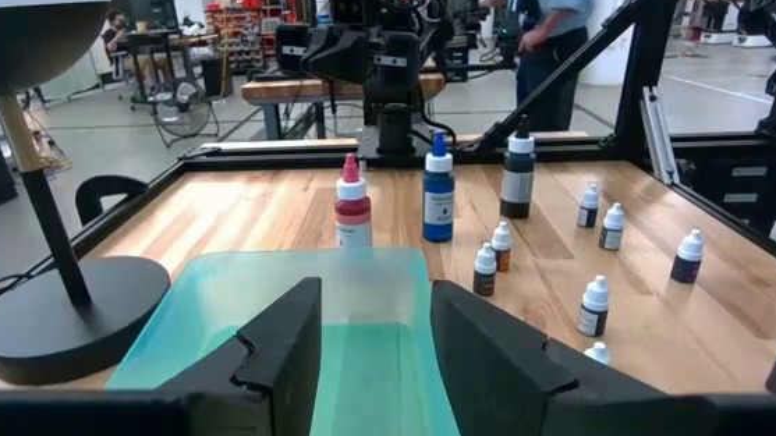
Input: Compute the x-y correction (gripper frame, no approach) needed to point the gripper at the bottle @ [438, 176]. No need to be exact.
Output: The in-plane displacement from the gripper axis to the bottle @ [438, 176] amounts to 90 millimetres to the right and 60 millimetres down.
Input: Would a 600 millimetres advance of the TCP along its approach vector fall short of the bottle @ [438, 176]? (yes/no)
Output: no
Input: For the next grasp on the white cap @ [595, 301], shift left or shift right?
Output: Right for the white cap @ [595, 301].
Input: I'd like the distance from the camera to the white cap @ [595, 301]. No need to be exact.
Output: Close to 336 millimetres.
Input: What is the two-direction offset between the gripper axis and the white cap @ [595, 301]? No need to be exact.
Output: Move the gripper 178 millimetres to the right and 113 millimetres down.
